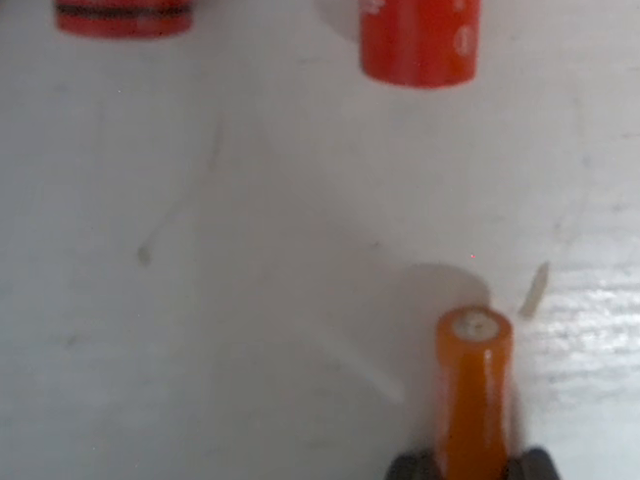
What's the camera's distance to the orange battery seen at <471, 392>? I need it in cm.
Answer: 8.9 centimetres
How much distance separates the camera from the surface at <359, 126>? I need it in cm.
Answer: 8.3 centimetres
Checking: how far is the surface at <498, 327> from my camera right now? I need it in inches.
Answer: 3.5 inches
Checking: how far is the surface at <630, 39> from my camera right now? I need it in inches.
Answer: 2.9 inches
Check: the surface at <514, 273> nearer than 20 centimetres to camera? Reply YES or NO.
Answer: YES
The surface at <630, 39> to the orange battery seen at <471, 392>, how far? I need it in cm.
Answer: 4.8 centimetres
